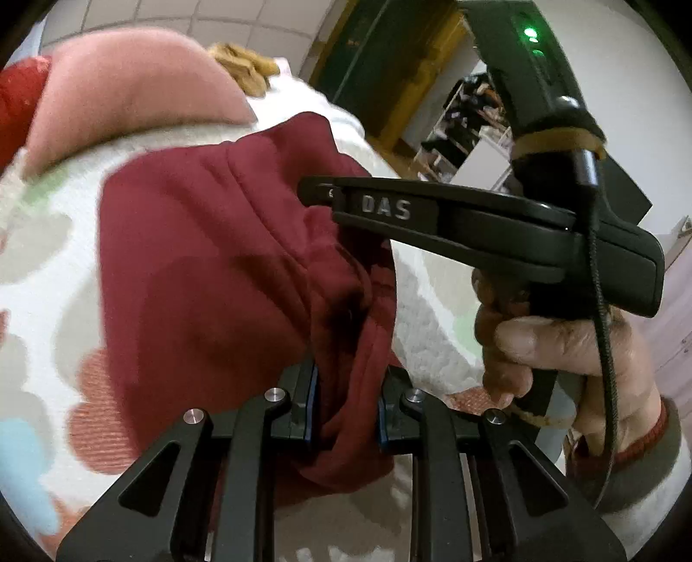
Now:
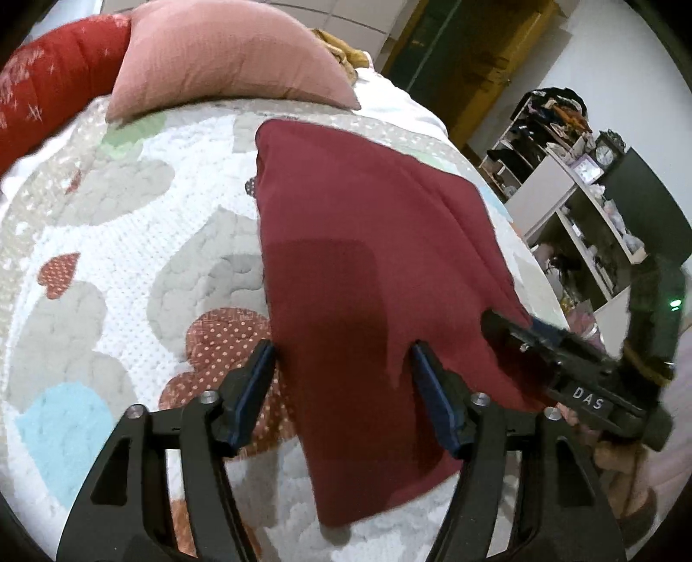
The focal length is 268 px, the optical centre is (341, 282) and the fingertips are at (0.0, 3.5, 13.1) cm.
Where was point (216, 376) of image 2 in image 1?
[104, 404]
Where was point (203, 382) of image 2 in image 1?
[96, 410]
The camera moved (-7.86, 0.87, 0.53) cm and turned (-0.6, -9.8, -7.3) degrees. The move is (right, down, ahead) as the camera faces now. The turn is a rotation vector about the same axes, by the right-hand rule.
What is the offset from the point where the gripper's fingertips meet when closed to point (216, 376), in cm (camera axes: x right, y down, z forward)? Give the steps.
In image 1: (104, 404)
Lens distortion: too large to triangulate
Depth by eye ≈ 11.7 cm
Right of the camera ≈ -6.3 cm
Down from the camera ≈ 4.7 cm
Offset = (right, down, depth) - fingertips = (-6.3, 4.7, 11.7) - (0.0, 3.5, 13.1) = (-6.3, 1.2, -1.4) cm
Would closing now pinch that exact spot? no
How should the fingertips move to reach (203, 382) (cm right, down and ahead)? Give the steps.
In image 1: (96, 410)
Lens distortion: too large to triangulate
Depth by eye ≈ 11.2 cm
Right of the camera ≈ -6.8 cm
Down from the camera ≈ 4.9 cm
Offset = (right, down, depth) - fingertips = (-6.8, 4.9, 11.2) - (0.0, 3.5, 13.1) = (-6.8, 1.4, -1.9) cm
Would closing now pinch that exact spot? no
